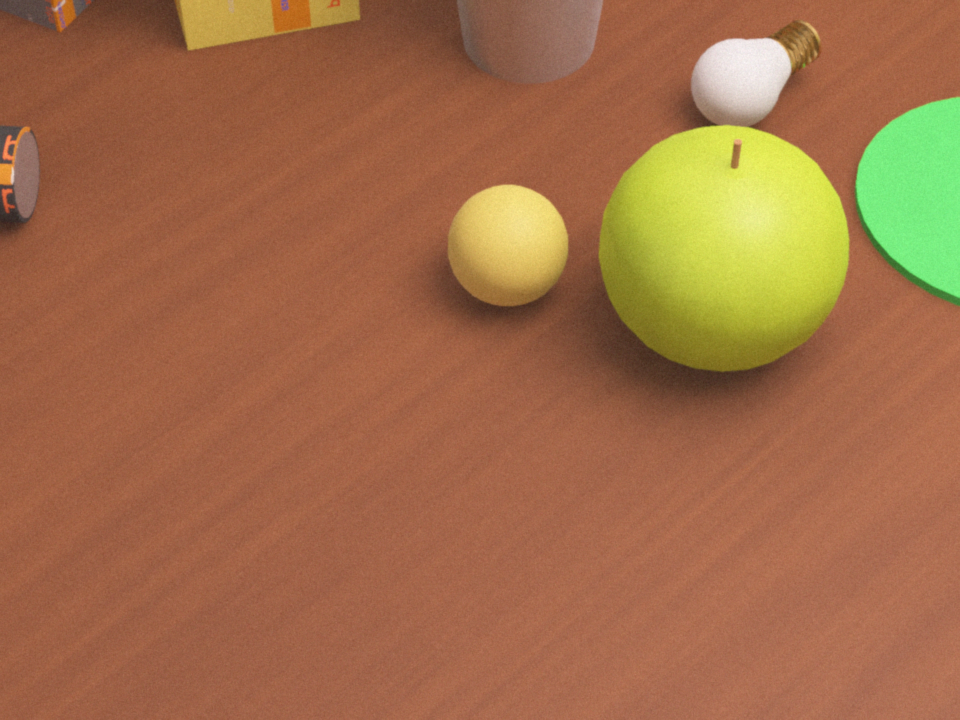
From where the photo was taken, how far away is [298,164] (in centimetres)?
68.0

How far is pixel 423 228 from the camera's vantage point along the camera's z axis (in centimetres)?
66.0

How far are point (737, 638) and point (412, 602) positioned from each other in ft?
0.31

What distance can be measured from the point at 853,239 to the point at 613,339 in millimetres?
96

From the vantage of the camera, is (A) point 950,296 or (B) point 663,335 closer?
(B) point 663,335

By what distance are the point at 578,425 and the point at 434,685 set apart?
0.10 meters

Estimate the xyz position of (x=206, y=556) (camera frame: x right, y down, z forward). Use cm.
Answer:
(-8.2, 5.9, 57.3)

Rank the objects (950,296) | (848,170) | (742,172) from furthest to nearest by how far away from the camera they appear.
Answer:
(848,170) > (950,296) > (742,172)

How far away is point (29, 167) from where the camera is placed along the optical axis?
0.66m

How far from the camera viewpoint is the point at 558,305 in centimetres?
63.7

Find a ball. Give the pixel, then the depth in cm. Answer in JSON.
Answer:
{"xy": [507, 245], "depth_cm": 60.7}

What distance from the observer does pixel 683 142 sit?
58.9 cm

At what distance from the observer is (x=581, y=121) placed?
0.69 meters

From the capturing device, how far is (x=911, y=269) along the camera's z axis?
2.105 feet

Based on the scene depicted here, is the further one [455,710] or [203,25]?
[203,25]

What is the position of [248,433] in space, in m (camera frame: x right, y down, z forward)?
(-0.073, 0.023, 0.603)

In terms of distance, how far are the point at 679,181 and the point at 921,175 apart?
135 millimetres

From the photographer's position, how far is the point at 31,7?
0.72m
